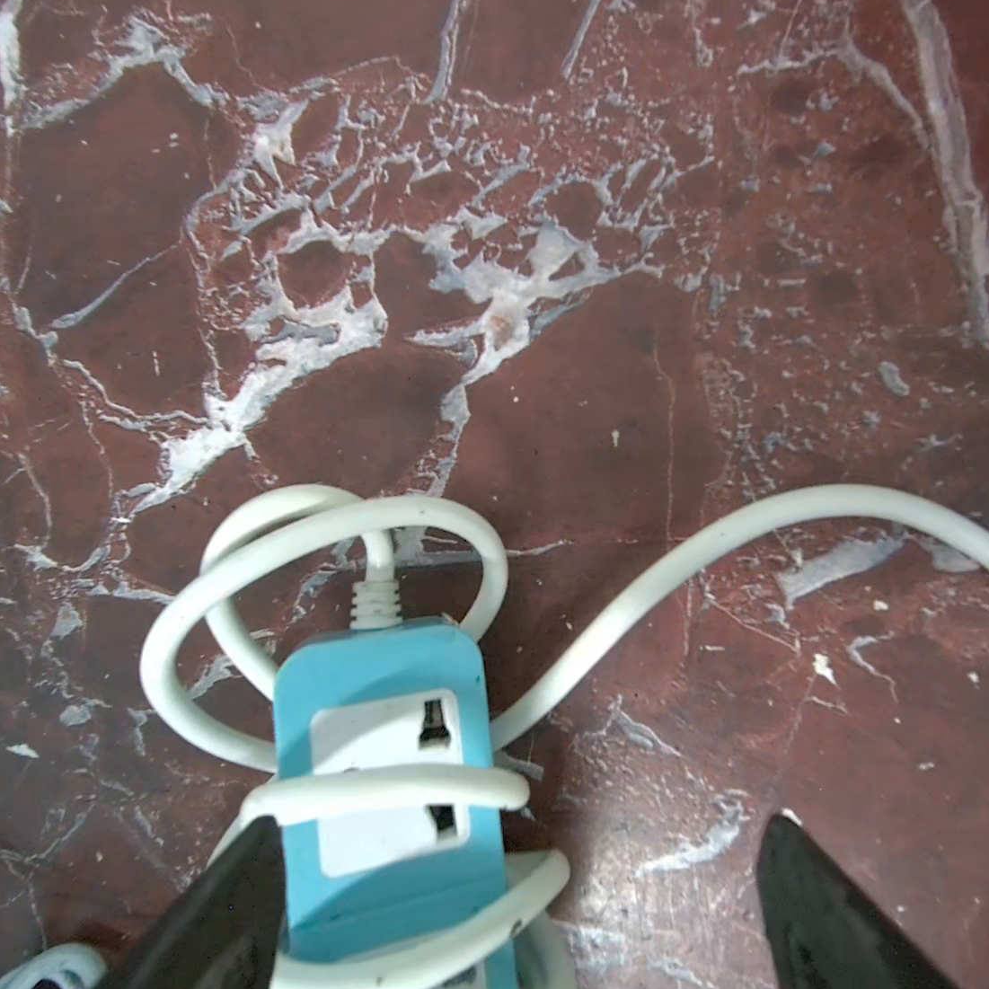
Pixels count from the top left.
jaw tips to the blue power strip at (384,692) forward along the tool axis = 44 millimeters
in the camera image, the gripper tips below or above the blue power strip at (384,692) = Below
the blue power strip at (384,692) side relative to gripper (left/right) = Left
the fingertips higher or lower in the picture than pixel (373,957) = Higher
